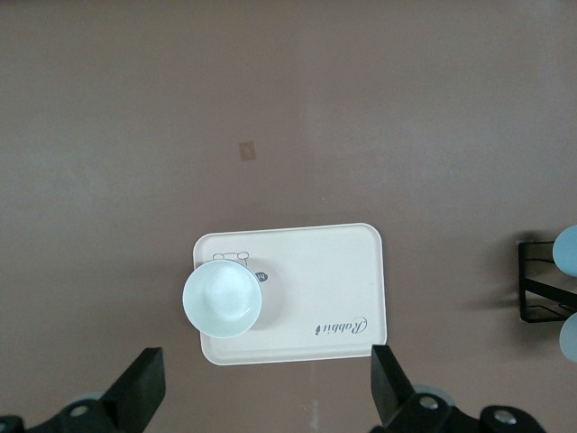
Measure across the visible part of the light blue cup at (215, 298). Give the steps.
Actual size: about 11.6 cm
Edges: (183, 298), (261, 298)
Size in the image = 261 - 183 = 78 px
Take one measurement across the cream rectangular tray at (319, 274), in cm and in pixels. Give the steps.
Actual size: about 22.0 cm
Edges: (286, 229), (295, 360)
Size in the image = sqrt((295 - 286)^2 + (360 - 229)^2) = 131 px
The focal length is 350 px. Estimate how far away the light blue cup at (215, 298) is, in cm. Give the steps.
Distance = focal length * actual size / size in the image = 350 * 11.6 / 78 = 52.1 cm
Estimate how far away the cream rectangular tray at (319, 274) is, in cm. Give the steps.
Distance = focal length * actual size / size in the image = 350 * 22.0 / 131 = 58.8 cm
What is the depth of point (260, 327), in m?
0.581
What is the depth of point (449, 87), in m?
0.555
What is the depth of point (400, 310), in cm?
57.6
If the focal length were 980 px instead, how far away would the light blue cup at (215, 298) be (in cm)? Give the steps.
Distance = focal length * actual size / size in the image = 980 * 11.6 / 78 = 145.7 cm
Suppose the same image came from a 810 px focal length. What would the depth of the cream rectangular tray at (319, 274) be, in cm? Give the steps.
Distance = focal length * actual size / size in the image = 810 * 22.0 / 131 = 136.0 cm
